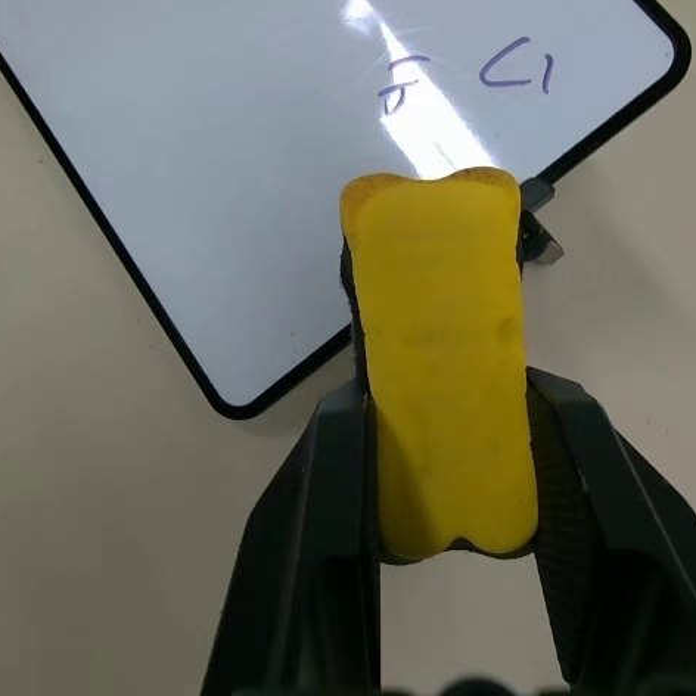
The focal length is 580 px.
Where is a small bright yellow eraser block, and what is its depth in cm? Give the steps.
Pixel: (437, 279)
Endpoints: (429, 181), (449, 543)
Span in the image = √((449 − 429)² + (543 − 181)²) = 363 px
Actual span ≈ 5.5 cm
Depth = focal length × actual span / span in the image = 580 × 5.5 / 363 = 8.8 cm
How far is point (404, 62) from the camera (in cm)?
20.3
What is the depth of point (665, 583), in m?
0.060
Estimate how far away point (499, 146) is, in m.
0.194
